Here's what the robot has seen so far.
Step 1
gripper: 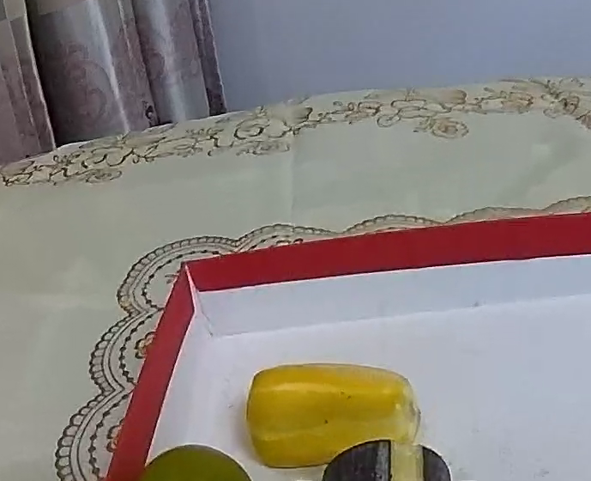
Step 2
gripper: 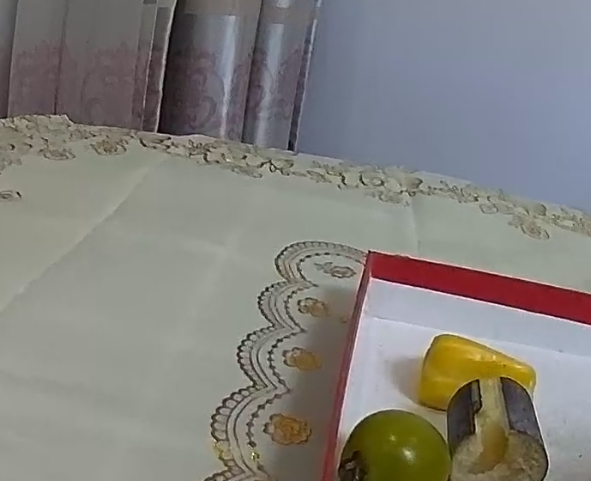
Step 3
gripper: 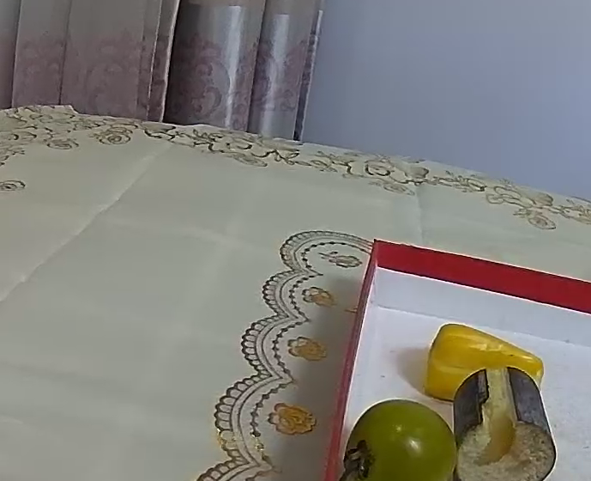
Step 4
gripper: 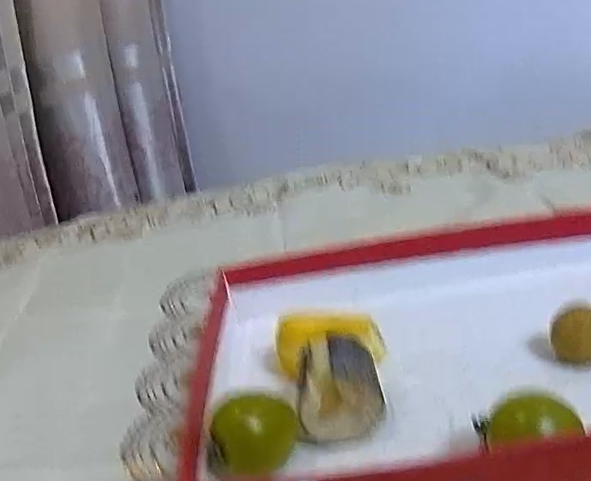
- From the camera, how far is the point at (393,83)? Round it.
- Measured from the camera, the point at (393,83) is 121 centimeters away.
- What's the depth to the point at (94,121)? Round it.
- Seen from the camera, the point at (94,121) lies at a depth of 93 centimeters.
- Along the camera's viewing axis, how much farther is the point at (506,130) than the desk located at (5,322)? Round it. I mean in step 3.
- The point at (506,130) sits deeper in the scene than the desk located at (5,322), by 89 centimeters.
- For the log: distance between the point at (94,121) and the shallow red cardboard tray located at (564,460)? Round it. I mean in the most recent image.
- Measured point to point, the point at (94,121) and the shallow red cardboard tray located at (564,460) are 88 centimeters apart.
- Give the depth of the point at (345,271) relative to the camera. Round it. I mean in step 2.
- The range from the camera to the point at (345,271) is 38 centimeters.
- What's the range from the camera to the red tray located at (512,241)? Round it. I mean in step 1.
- The range from the camera to the red tray located at (512,241) is 23 centimeters.
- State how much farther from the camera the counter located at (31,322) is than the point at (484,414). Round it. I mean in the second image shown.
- Behind the point at (484,414), at a greater camera distance, sits the counter located at (31,322), by 8 centimeters.
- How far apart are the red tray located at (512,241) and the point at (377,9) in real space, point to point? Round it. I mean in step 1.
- Straight-line distance, the red tray located at (512,241) to the point at (377,9): 94 centimeters.
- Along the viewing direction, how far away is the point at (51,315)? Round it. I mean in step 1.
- In camera coordinates, the point at (51,315) has a depth of 30 centimeters.
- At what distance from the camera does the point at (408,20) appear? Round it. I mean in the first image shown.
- Looking through the camera, the point at (408,20) is about 107 centimeters away.
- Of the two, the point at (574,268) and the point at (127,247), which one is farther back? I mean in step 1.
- Out of the point at (574,268) and the point at (127,247), the one further from the camera is the point at (127,247).
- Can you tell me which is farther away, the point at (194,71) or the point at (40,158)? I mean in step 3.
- Of the point at (194,71) and the point at (40,158), the more distant from the viewpoint is the point at (194,71).
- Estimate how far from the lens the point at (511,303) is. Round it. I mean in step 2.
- In camera coordinates, the point at (511,303) has a depth of 31 centimeters.
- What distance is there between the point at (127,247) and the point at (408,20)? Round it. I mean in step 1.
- The vector from the point at (127,247) to the point at (408,20) has a length of 87 centimeters.
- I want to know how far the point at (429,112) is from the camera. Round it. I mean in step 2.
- The photo places the point at (429,112) at a depth of 122 centimeters.
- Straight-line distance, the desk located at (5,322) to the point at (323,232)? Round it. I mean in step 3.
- As the crow flies, the desk located at (5,322) to the point at (323,232) is 21 centimeters.
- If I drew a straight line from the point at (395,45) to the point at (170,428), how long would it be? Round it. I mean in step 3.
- A string stretched from the point at (395,45) to the point at (170,428) would measure 113 centimeters.
